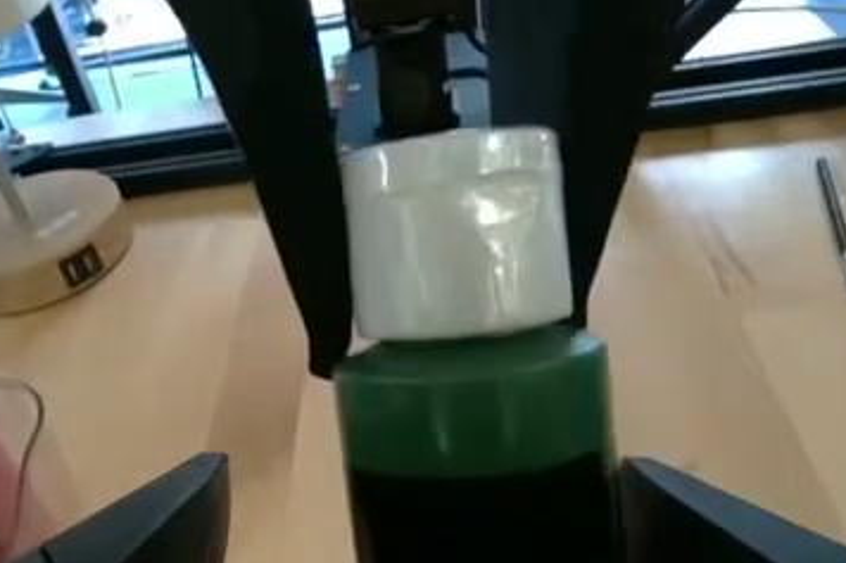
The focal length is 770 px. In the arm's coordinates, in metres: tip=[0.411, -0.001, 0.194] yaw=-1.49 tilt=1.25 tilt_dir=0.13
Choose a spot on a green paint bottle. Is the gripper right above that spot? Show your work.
Green paint bottle: at (476, 393)
Where the gripper would land: (420, 488)
Error right in the image ~ 0.008 m
Error up in the image ~ -0.012 m, ignoring height (the point only appears above the landing spot because of the viewpoint)
Image right, in the arm's axes = (cos(yaw), sin(yaw)) = (cos(-1.49), sin(-1.49)) = (0.081, -0.997)
Image up, in the arm's axes = (-sin(yaw), cos(yaw)) = (0.997, 0.081)
Move = error right * image right + error up * image up = 0.008 * (0.081, -0.997) + (-0.012) * (0.997, 0.081) = (-0.011, -0.009) m
New position = tip + move = (0.411, -0.001) + (-0.011, -0.009) = (0.400, -0.010) m
Length of the move = sqrt((-0.011)**2 + (-0.009)**2) = 0.014 m
Lined up (within 0.02 m)? 0.014 < 0.02, so yes
